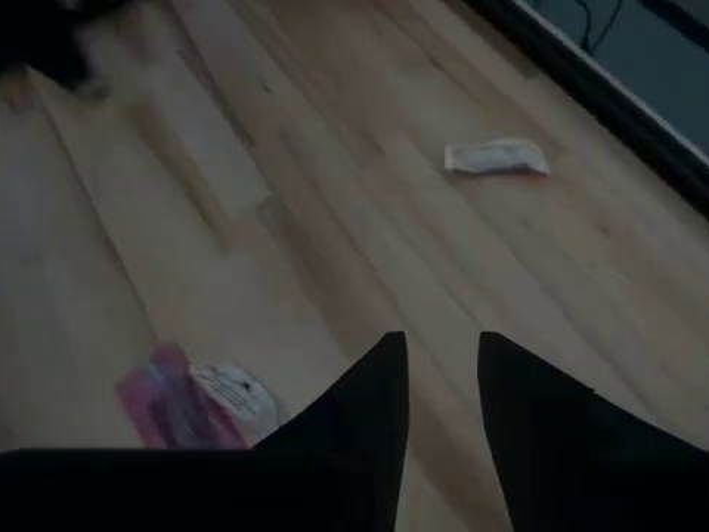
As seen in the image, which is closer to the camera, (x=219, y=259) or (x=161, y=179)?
(x=219, y=259)

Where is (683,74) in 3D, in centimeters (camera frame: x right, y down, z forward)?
(94.4, -55.1, 129.4)

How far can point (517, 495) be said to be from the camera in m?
0.080

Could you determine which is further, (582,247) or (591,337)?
(582,247)

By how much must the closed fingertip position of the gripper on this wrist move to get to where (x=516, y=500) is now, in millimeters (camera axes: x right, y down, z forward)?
(6, 20, -29)

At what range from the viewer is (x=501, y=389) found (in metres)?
0.085

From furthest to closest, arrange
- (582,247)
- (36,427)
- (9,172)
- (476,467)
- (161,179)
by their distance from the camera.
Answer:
1. (9,172)
2. (161,179)
3. (36,427)
4. (582,247)
5. (476,467)

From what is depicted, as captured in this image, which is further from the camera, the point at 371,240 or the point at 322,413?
the point at 371,240

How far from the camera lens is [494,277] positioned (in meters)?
0.347

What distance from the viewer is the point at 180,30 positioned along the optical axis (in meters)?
0.505

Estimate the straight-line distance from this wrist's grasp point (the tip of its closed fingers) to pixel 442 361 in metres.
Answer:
0.234

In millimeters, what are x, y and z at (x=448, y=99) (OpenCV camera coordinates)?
(82, -144, 412)

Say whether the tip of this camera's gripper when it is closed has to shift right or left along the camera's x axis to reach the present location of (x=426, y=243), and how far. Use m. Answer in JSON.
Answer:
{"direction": "right", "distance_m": 0.034}

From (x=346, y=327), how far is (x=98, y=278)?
0.702 ft

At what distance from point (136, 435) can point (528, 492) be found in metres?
0.347

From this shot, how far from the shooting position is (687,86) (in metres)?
1.278

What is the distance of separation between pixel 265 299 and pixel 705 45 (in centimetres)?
161.1

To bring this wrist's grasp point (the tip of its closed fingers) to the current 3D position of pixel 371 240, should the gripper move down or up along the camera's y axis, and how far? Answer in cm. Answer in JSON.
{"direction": "up", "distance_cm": 4.0}

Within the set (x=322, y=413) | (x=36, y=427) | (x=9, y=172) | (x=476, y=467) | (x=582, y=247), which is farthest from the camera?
(x=9, y=172)

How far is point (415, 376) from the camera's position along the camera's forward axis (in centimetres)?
33.3

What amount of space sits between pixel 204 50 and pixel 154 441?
0.361 metres

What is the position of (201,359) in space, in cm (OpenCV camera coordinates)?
(-11.3, 7.0, 36.9)

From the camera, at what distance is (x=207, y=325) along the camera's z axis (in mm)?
378

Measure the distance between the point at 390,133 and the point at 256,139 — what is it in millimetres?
119

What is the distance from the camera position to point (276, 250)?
391mm

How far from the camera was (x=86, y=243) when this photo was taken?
0.429 m
